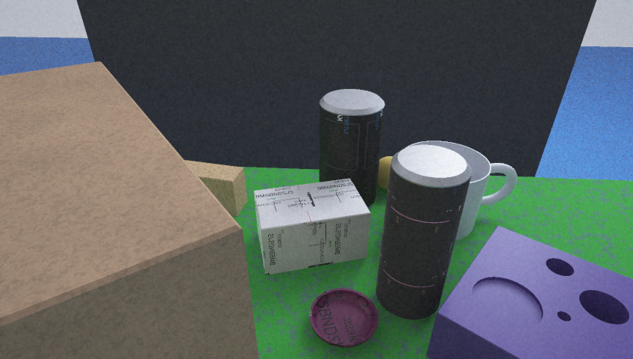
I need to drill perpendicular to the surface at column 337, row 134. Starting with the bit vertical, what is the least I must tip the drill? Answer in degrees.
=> 90
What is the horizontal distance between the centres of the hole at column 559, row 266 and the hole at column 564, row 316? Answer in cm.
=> 5.0
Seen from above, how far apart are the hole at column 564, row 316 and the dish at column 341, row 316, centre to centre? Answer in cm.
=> 14.6
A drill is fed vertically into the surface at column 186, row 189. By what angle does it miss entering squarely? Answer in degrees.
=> 0
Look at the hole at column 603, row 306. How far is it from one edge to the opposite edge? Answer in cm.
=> 2.9
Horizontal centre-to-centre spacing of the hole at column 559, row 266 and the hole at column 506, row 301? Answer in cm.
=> 6.3
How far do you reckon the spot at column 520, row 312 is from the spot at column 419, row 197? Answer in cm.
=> 10.8
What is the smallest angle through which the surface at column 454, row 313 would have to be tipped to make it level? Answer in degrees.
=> 0
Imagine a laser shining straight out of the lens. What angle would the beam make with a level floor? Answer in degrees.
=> 32
